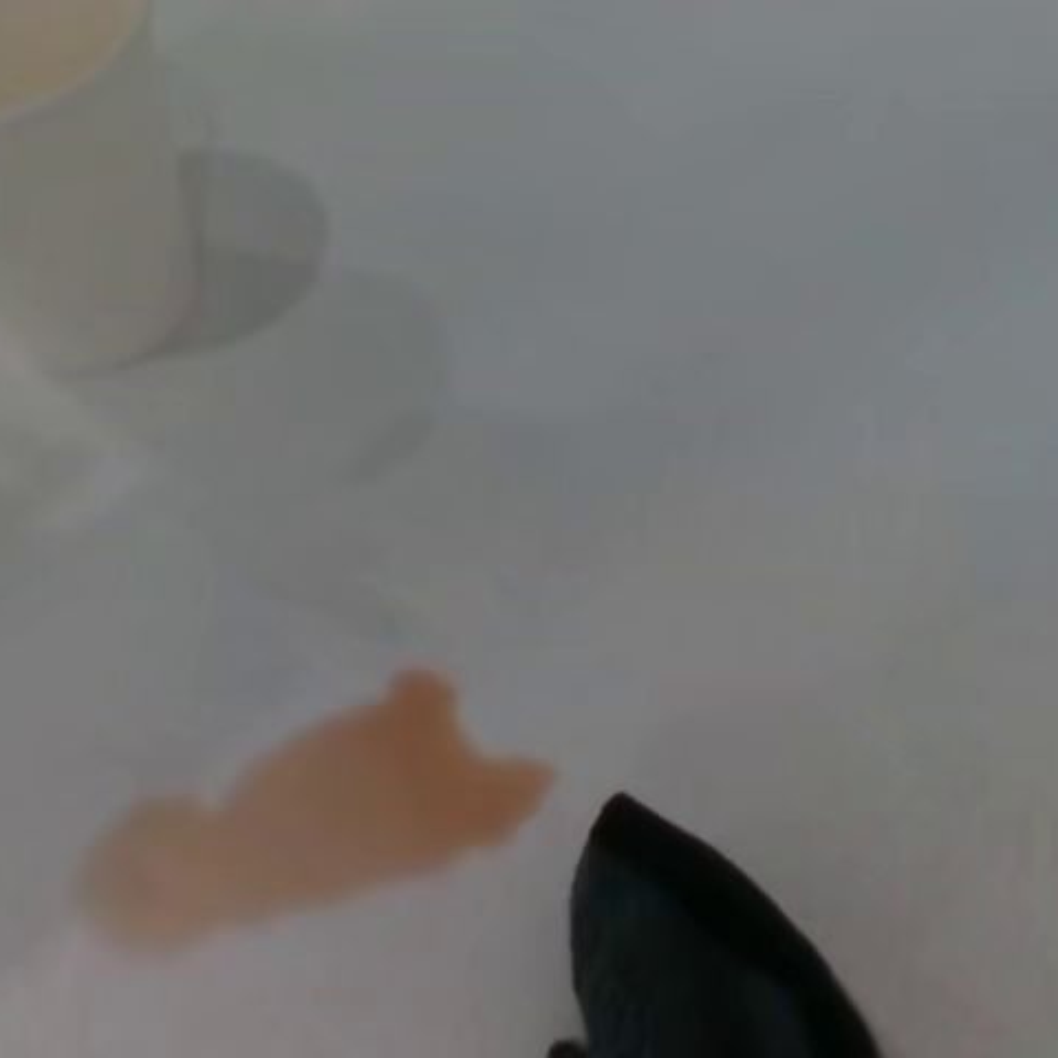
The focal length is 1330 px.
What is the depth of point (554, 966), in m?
0.24
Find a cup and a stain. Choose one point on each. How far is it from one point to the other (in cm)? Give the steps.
Cup: at (40, 192), depth ~ 27.3 cm
Stain: at (380, 794), depth ~ 26.3 cm
Offset in the image plane ~ 13.9 cm
Depth offset = 27.3 - 26.3 = 1.0 cm
Total distance = sqrt(offset in the image plane**2 + depth offset**2) = sqrt(13.9**2 + 1.0**2) = 13.9 cm
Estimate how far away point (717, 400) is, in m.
0.30
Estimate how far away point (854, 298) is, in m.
0.32
